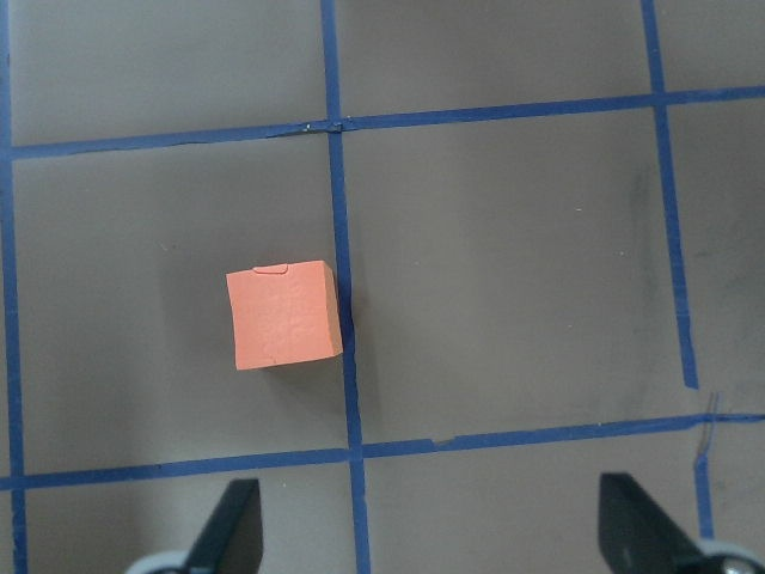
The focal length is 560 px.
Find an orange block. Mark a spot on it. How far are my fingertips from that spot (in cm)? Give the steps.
Where the fingertips would meet: at (426, 488), depth ≈ 16.0 cm
Orange block: at (282, 304), depth ≈ 33.9 cm
Ahead = object depth - fingertip depth = 33.9 - 16.0 = 17.9 cm
Right of the fingertips ≈ -7.4 cm
Down from the fingertips ≈ -4.8 cm
Total distance = √(ahead² + right² + down²) = √(17.9² + (-7.4)² + (-4.8)²) = 20.0 cm
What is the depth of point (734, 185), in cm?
40.8
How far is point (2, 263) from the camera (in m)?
0.400
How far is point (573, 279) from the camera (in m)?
0.403
